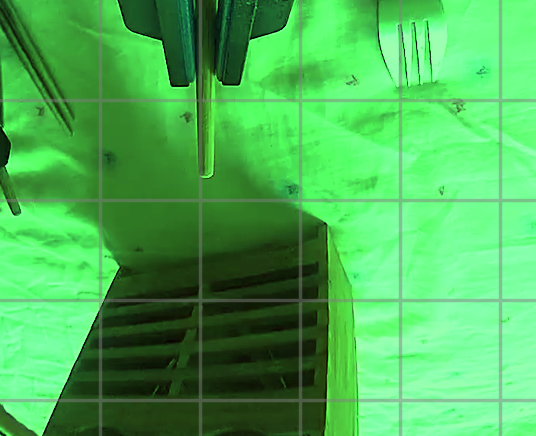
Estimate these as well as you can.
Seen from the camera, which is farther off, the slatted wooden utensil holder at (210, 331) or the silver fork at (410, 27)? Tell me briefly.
The slatted wooden utensil holder is farther.

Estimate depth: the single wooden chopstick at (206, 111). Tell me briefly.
Looks like 13.0 cm.

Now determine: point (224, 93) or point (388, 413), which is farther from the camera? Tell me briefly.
Point (388, 413) is further away.

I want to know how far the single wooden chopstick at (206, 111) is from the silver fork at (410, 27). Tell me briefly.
Best guess: 9.3 cm.

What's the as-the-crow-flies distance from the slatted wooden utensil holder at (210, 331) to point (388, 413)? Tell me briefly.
About 23.4 cm apart.

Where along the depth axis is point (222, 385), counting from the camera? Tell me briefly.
19.6 cm from the camera.

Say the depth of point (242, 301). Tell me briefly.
Roughly 23.3 cm.

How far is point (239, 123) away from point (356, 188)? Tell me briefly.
6.6 cm

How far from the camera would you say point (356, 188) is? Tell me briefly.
I'd say 23.1 cm.

